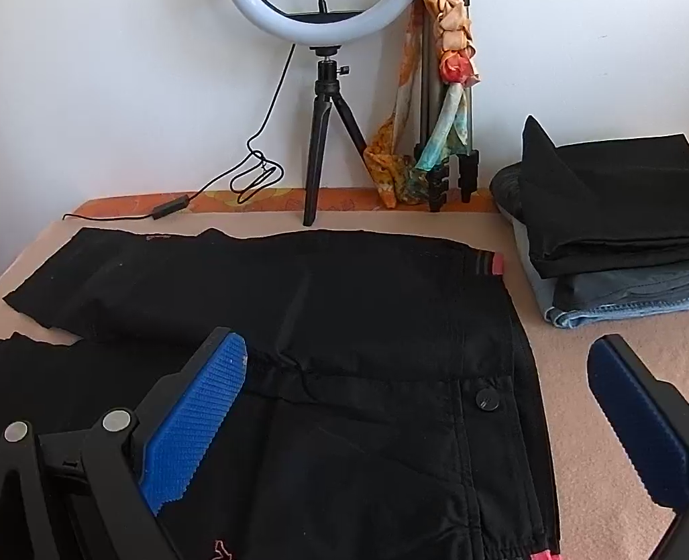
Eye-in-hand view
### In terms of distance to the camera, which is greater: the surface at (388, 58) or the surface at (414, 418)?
It's the surface at (388, 58).

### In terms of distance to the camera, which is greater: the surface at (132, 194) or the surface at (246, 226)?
It's the surface at (132, 194).

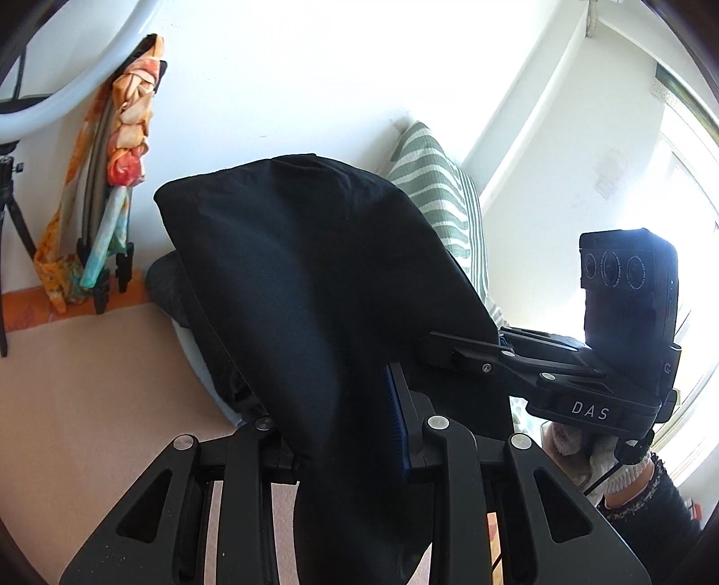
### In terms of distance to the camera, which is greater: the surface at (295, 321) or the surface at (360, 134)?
It's the surface at (360, 134).

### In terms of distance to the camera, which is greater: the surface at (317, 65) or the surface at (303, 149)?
It's the surface at (303, 149).

